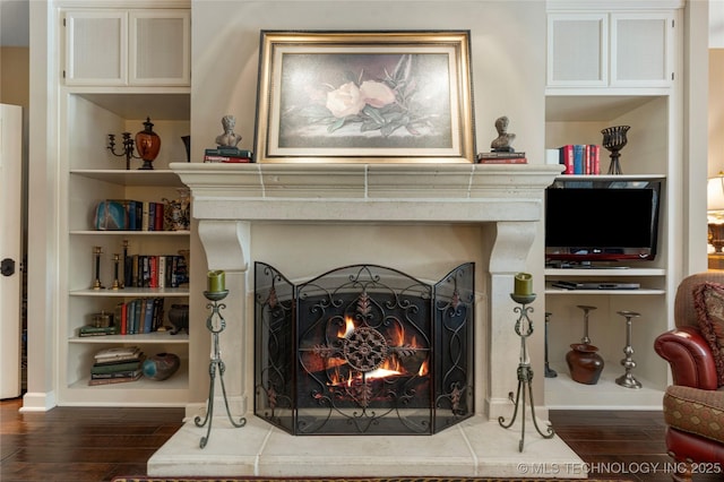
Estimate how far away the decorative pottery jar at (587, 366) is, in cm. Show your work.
Edge pixels: (584, 343), (584, 384)
Physical span ≈ 26.9 cm
Apparent span = 384 - 343 = 41 px
Focal length ≈ 420 px
Distance = focal length * physical span / apparent span = 420 * 26.9 / 41 = 275.6 cm
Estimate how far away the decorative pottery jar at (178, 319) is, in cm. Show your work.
Edge pixels: (177, 303), (177, 334)
Physical span ≈ 20.3 cm
Apparent span = 334 - 303 = 31 px
Distance = focal length * physical span / apparent span = 420 * 20.3 / 31 = 275.0 cm
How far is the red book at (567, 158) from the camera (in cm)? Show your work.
Edge pixels: (566, 144), (568, 174)
Physical span ≈ 19.8 cm
Apparent span = sqrt((568 - 566)^2 + (174 - 144)^2) = 30 px
Distance = focal length * physical span / apparent span = 420 * 19.8 / 30 = 277.2 cm
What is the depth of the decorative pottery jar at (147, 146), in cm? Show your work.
Edge pixels: (144, 121), (152, 169)
Physical span ≈ 33.3 cm
Apparent span = sqrt((152 - 144)^2 + (169 - 121)^2) = 49 px
Distance = focal length * physical span / apparent span = 420 * 33.3 / 49 = 285.4 cm
